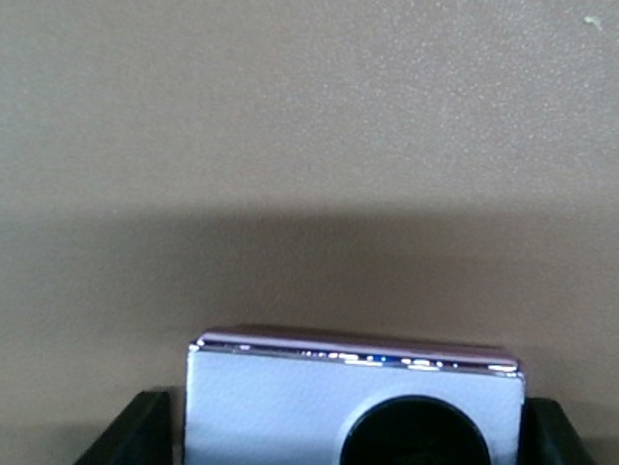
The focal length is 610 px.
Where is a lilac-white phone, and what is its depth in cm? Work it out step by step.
Position in the image: (353, 439)
Edges: (185, 435), (516, 452)
Apparent size = √((516 − 185)² + (452 − 435)²) = 331 px
True size ≈ 7.1 cm
Depth = focal length × true size ÷ apparent size = 610 × 7.1 ÷ 331 = 13.1 cm
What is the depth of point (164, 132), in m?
0.143
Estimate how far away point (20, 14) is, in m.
0.144
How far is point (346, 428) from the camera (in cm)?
12.8
